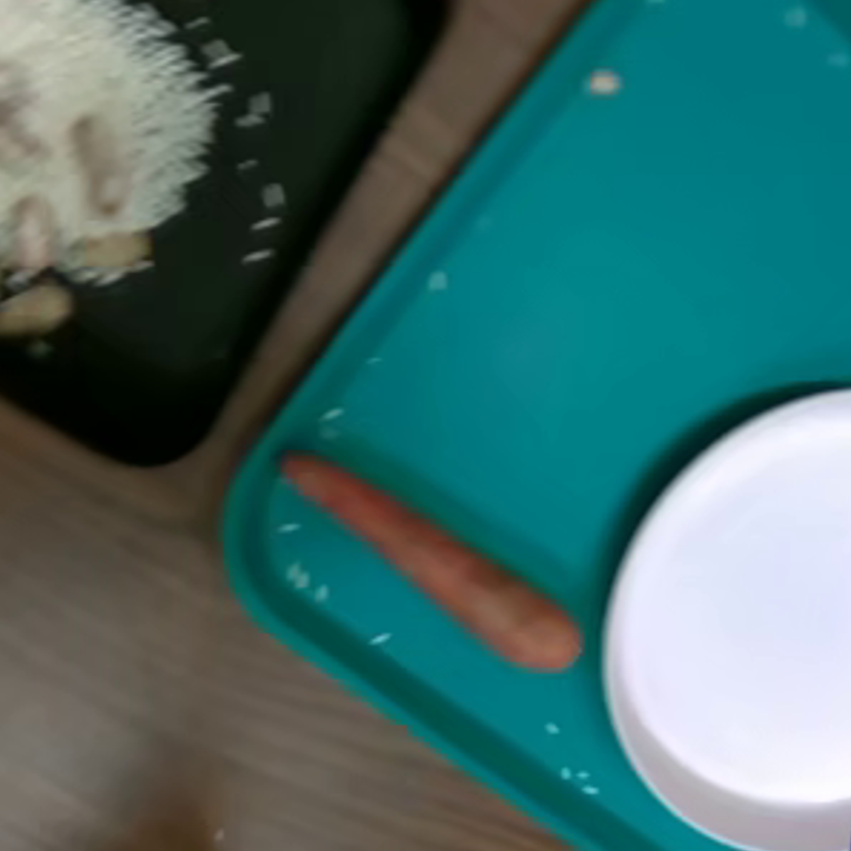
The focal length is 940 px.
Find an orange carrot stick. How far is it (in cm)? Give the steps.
Position in the image: (494, 603)
Endpoints: (292, 453), (572, 662)
Size in pixels = √((572 - 292)² + (662 - 453)²) = 349 px
Actual size ≈ 12.3 cm
Depth = focal length · actual size / size in pixels = 940 · 12.3 / 349 = 33.1 cm
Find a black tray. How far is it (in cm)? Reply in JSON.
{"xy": [130, 379], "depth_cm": 32.1}
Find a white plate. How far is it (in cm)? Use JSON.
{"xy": [849, 588], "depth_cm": 36.4}
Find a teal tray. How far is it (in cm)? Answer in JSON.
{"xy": [729, 236], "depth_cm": 33.1}
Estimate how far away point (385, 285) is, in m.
0.31
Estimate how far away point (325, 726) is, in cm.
36.0
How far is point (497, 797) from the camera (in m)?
0.38
